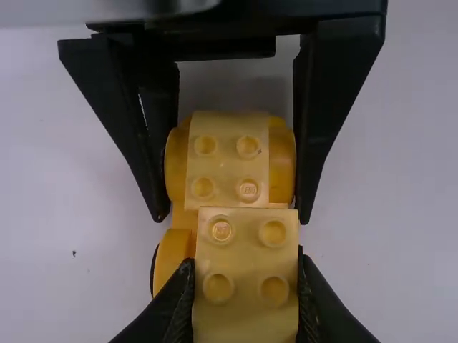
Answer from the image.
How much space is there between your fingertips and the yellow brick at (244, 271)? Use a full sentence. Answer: From the end effector fingertips to the yellow brick at (244, 271) it is 0.5 inches.
